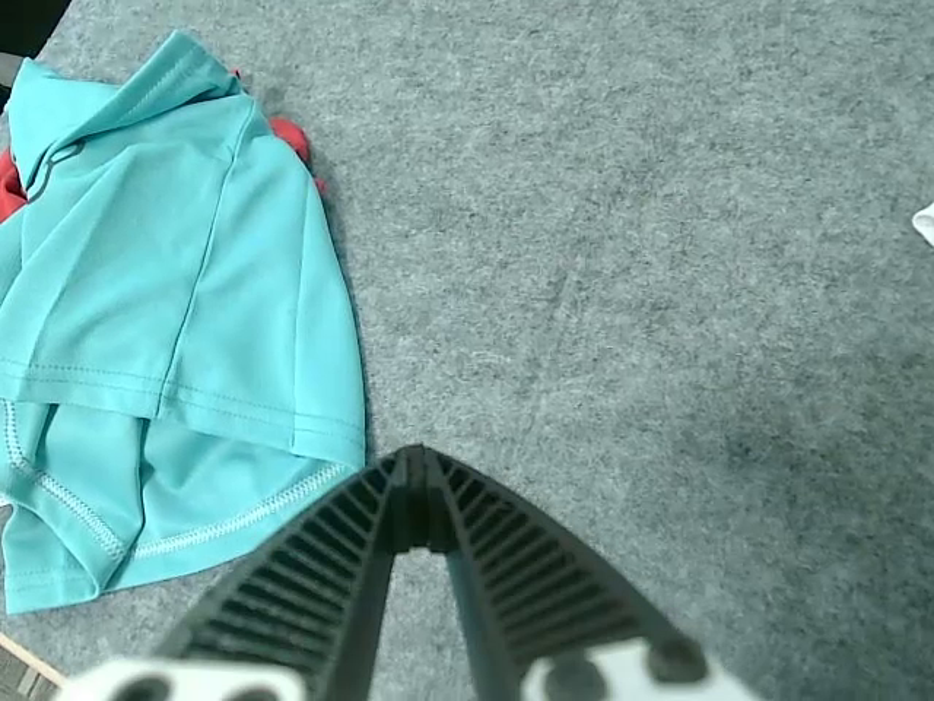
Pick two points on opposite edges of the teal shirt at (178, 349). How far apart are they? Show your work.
Real size ≈ 23.6 cm
Edges: (163, 43), (189, 573)
Size in the image = √((189 − 163)² + (573 − 43)²) = 531 px
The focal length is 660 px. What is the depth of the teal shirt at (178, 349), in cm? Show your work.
Distance = focal length × real size ÷ size in the image = 660 × 23.6 ÷ 531 = 29.3 cm
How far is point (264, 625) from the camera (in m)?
0.09
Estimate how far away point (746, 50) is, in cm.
29.8
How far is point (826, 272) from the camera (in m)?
0.26
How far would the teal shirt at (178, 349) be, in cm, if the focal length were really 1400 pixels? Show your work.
Distance = focal length × real size ÷ size in the image = 1400 × 23.6 ÷ 531 = 62.2 cm
